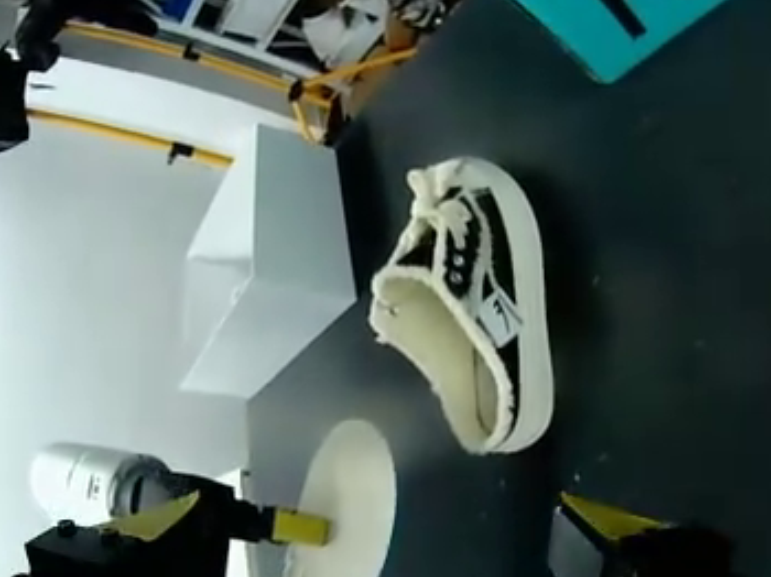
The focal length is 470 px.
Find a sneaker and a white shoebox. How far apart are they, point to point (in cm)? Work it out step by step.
Sneaker: at (457, 294), depth ≈ 30.9 cm
White shoebox: at (272, 280), depth ≈ 51.7 cm
Gap in the image plane ≈ 18.0 cm
Depth gap = 51.7 − 30.9 = 20.8 cm
Straight-line distance = √(gap in the image plane² + depth gap²) = √(18.0² + 20.8²) = 27.5 cm
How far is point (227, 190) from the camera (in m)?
0.724
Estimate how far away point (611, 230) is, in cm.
30.9
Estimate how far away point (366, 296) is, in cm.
56.6
